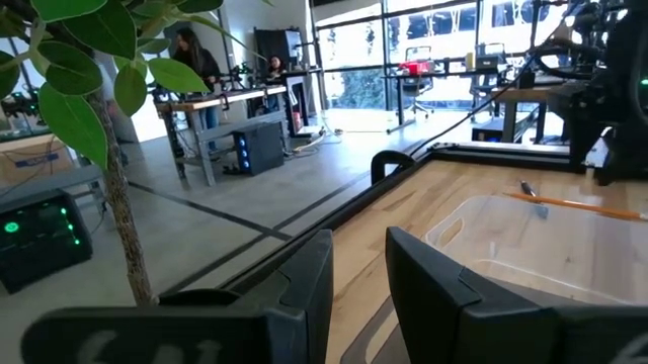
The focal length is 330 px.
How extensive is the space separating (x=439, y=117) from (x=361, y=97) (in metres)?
1.158

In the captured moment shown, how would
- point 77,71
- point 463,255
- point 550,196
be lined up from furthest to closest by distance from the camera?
point 550,196, point 463,255, point 77,71

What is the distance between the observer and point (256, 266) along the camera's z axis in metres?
0.428

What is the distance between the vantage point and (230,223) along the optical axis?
248.5 cm

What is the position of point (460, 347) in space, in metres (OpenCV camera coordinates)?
(0.024, 0.029, 0.058)

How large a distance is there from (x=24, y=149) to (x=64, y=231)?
77.7 cm

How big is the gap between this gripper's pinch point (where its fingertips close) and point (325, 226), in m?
0.407

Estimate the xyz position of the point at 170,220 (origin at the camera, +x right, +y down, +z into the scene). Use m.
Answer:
(-1.281, 0.286, 2.676)

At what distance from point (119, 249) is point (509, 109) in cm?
272.2

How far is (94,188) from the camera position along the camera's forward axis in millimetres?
2815

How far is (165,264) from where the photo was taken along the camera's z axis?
80.58 inches

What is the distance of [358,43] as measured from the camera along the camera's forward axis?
4550 millimetres

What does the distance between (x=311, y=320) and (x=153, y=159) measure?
5282 mm

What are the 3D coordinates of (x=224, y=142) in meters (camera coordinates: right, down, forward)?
(-1.167, -0.500, 3.724)

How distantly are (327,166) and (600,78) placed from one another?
124.05 inches

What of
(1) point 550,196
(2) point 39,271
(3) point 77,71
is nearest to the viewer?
(3) point 77,71

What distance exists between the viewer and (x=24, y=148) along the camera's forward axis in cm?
244.7

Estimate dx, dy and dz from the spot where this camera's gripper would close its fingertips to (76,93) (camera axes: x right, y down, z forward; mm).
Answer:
(-96, -51, 1)

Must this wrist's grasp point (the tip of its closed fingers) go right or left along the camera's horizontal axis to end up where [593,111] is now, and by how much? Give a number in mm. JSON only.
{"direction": "right", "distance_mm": 337}

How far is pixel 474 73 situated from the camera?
11.602 ft

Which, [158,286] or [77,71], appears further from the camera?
[158,286]

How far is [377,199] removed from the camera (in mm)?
617

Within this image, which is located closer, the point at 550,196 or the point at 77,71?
the point at 77,71

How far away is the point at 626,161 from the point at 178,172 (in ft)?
13.139

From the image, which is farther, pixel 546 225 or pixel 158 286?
pixel 158 286

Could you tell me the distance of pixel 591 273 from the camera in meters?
0.364

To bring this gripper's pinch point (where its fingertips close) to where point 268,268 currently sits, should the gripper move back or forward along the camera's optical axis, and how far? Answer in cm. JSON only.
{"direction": "forward", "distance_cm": 32.2}
